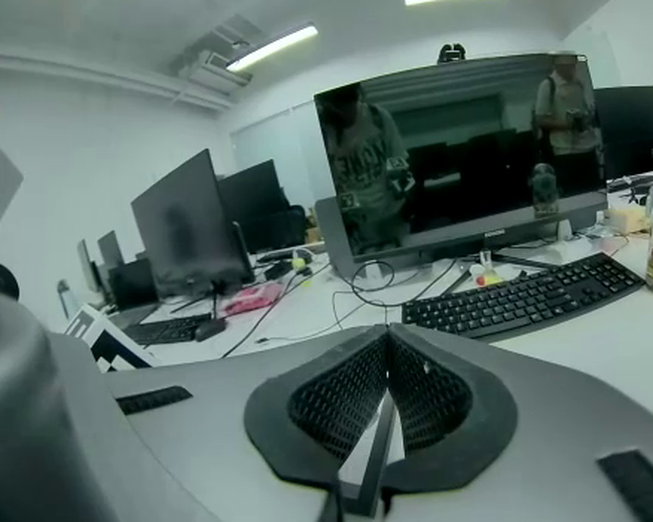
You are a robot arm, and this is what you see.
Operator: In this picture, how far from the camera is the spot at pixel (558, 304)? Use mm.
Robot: 230 millimeters.
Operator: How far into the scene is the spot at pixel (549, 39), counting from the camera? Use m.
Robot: 1.094 meters.
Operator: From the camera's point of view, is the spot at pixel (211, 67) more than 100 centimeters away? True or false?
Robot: True.
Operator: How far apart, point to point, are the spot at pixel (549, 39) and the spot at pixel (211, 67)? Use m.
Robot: 4.755 meters.
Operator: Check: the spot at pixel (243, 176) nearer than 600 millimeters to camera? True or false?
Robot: False.
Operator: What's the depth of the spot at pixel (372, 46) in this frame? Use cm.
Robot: 213.0 centimeters.
